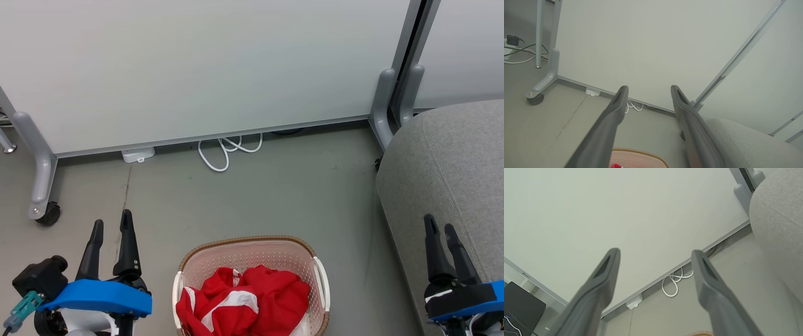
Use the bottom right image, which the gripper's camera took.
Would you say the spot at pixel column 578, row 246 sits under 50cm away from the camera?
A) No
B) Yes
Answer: A
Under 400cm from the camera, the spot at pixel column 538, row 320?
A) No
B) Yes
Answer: B
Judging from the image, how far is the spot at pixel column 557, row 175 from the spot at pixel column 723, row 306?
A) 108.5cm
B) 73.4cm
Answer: B
